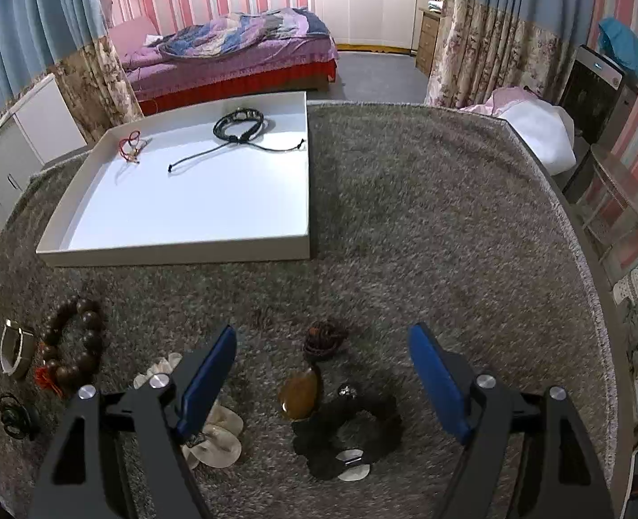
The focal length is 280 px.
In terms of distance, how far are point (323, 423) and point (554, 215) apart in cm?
35.2

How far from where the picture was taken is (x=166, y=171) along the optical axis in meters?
0.295

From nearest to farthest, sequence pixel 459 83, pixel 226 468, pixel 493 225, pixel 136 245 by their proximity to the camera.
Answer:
pixel 226 468 → pixel 136 245 → pixel 493 225 → pixel 459 83

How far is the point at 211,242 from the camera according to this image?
0.660 ft

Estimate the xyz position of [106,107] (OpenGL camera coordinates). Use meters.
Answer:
(-1.210, 0.848, -1.034)

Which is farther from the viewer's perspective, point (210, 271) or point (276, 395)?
point (210, 271)

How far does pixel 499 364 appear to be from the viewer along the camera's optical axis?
17.4cm

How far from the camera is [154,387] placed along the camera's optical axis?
6.6 cm

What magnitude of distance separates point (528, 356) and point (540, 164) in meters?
0.315

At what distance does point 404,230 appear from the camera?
0.796 ft

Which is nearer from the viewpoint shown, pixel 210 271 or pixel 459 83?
pixel 210 271

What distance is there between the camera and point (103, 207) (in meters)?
0.270

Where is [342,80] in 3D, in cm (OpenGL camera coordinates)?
(20.6, 159.7, -209.3)

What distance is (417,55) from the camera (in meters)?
2.289

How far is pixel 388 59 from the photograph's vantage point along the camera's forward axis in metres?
2.522

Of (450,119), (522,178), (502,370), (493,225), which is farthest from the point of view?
(450,119)

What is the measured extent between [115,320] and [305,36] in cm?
212.6

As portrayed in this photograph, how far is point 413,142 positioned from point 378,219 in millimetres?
146

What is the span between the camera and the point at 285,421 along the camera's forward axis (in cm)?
16.3

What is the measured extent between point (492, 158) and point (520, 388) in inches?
11.25

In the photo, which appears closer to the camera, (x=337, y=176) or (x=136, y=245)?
(x=136, y=245)

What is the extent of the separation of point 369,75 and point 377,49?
102.3cm

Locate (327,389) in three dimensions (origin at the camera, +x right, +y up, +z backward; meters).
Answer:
(0.005, -0.089, -0.175)
